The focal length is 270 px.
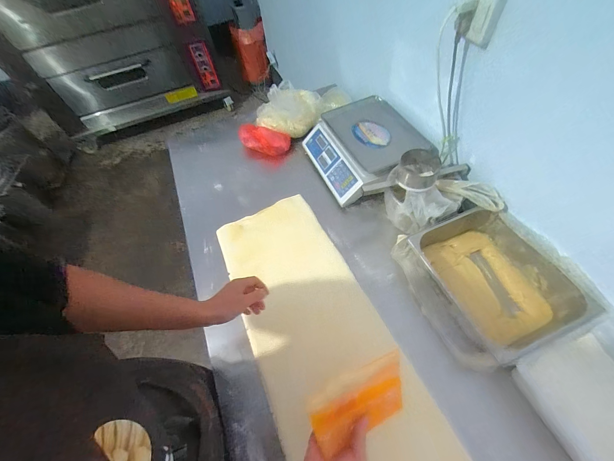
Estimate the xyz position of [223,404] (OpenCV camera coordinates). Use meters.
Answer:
(-0.187, 0.389, 0.600)

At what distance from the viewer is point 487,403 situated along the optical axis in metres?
0.55

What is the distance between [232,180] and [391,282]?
67.9 cm

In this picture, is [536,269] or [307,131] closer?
[536,269]

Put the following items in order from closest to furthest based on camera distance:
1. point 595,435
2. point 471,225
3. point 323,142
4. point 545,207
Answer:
point 595,435 < point 545,207 < point 471,225 < point 323,142

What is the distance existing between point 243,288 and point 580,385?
74.0 centimetres

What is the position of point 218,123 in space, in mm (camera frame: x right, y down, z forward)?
(-439, -534, 1361)

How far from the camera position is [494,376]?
55.6 centimetres

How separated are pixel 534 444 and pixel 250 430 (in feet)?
1.85

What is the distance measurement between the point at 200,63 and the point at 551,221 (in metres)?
2.74

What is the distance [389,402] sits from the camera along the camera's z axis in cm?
47.9

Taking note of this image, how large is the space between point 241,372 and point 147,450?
1.199ft

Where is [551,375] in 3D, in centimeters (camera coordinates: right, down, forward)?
(53.7, 31.8, 57.9)

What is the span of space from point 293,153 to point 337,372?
0.75 meters

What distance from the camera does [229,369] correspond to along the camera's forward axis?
2.093ft

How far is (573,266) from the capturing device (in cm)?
62.7

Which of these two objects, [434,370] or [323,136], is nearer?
[434,370]

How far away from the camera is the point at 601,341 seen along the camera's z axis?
56.6 centimetres

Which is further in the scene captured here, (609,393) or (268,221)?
(268,221)

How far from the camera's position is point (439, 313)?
2.106 ft

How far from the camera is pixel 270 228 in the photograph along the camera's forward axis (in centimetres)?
85.3

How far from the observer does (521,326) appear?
667 millimetres

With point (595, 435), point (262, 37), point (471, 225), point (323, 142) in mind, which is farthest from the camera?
point (262, 37)
